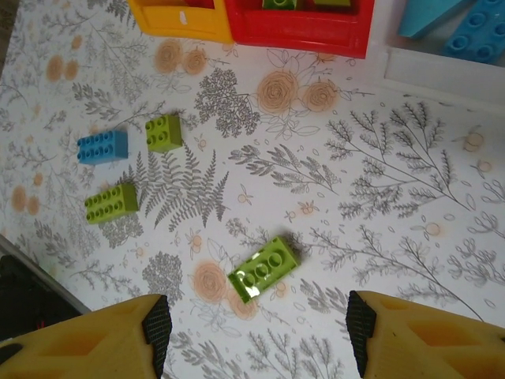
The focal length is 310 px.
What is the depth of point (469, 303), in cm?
21.1
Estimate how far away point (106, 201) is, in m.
0.351
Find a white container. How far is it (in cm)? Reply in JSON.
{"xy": [405, 65], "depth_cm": 20.0}
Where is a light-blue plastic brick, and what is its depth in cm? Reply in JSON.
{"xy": [423, 15], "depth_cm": 20.3}
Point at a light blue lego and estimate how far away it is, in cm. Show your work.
Position in the image: (107, 146)
Edges: (100, 133), (105, 162)
Apparent span = √((105 − 100)² + (162 − 133)²) = 29 px
Actual span ≈ 3.4 cm
Distance = focal length × actual span / apparent span = 310 × 3.4 / 29 = 36.3 cm
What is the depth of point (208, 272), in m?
0.307
